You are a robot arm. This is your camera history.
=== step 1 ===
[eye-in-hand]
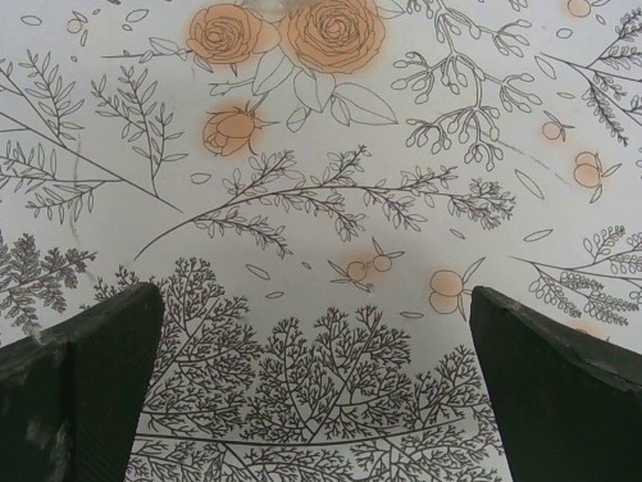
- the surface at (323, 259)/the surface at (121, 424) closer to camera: the surface at (121, 424)
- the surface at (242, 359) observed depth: 16 centimetres
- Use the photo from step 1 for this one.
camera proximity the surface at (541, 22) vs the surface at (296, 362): the surface at (296, 362)
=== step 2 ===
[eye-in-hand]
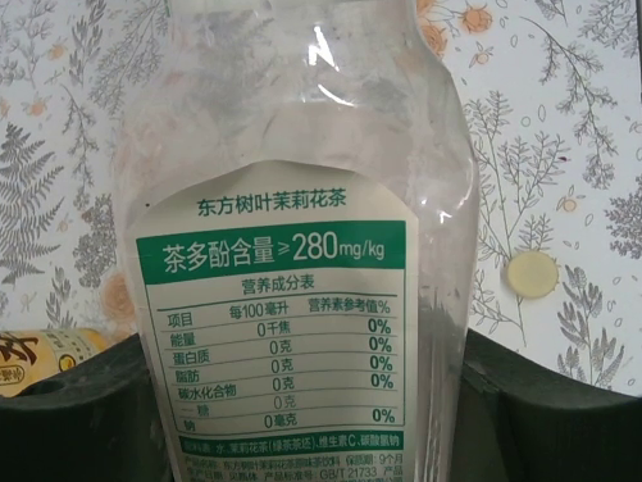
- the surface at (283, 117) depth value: 7 centimetres
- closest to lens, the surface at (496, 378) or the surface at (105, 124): the surface at (496, 378)
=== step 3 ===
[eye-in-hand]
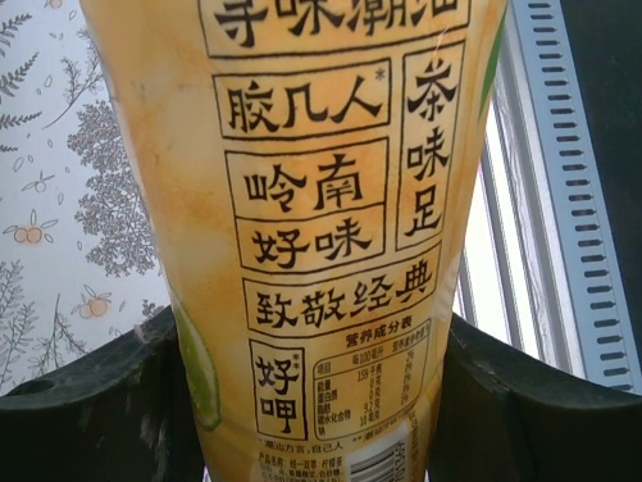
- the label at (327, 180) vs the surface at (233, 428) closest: the label at (327, 180)
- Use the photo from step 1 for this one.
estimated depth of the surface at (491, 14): 19 centimetres
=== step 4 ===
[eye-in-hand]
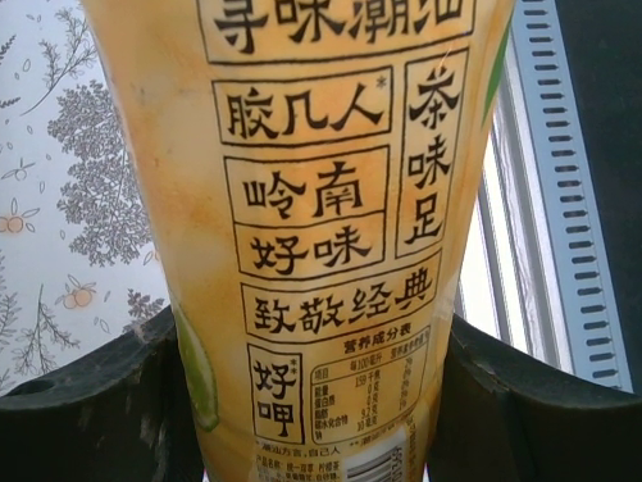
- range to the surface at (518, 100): 36 centimetres
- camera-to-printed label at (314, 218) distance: 6 centimetres
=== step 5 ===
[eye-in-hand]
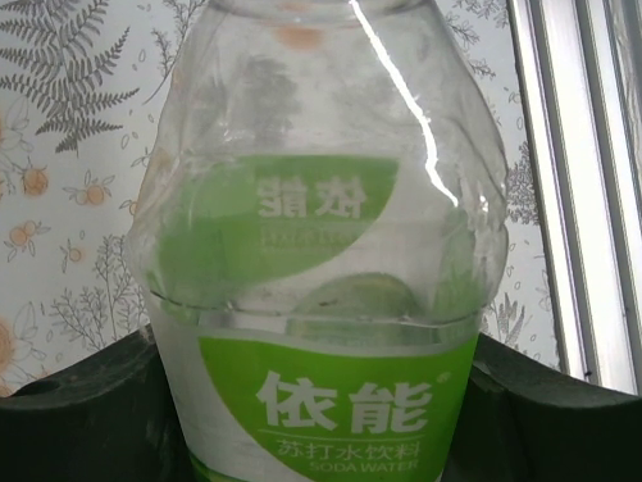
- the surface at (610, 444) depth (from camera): 5 centimetres
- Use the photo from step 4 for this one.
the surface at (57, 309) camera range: 30 centimetres
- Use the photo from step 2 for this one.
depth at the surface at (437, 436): 9 centimetres
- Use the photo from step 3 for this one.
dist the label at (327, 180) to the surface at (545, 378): 5 centimetres
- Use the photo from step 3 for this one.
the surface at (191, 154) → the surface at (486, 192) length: 32 centimetres
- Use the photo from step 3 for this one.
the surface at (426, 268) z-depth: 7 centimetres
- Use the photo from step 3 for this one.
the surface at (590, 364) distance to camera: 34 centimetres
